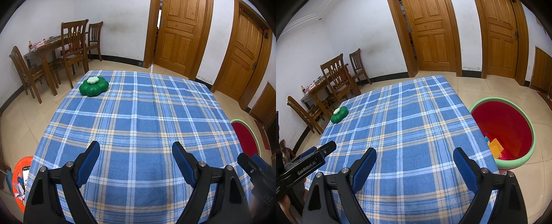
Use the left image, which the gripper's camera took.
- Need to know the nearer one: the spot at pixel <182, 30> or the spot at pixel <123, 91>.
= spot at pixel <123, 91>
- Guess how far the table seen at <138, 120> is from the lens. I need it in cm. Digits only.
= 24.8
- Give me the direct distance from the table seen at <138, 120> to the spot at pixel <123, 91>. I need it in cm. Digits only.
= 12.3
